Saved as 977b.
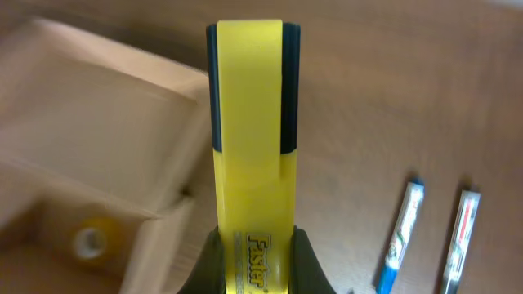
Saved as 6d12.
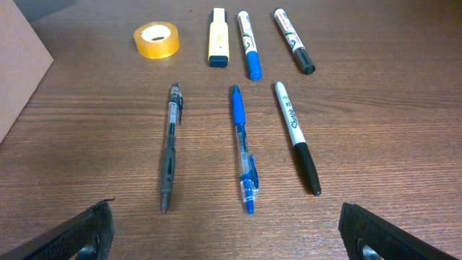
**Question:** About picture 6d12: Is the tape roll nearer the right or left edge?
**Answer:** left

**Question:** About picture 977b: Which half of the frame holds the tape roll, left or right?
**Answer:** left

